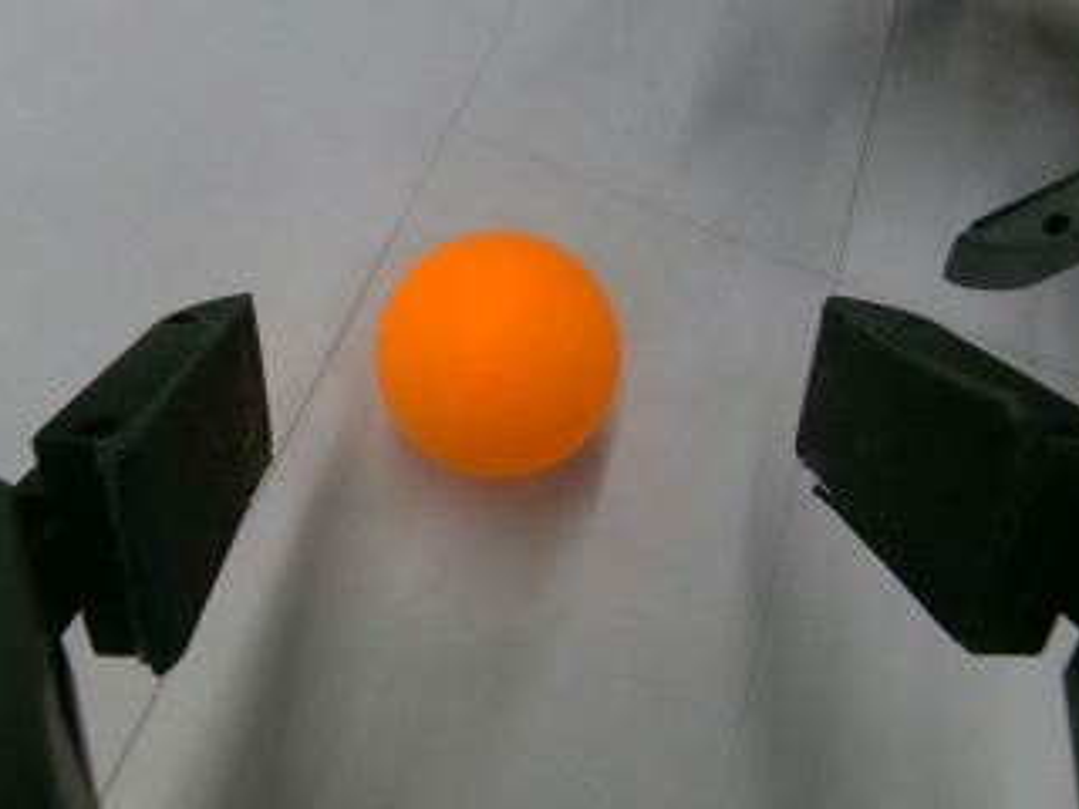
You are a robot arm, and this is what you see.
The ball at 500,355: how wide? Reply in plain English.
About 3.7cm.
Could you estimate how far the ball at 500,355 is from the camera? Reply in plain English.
I'd say 10.4cm.
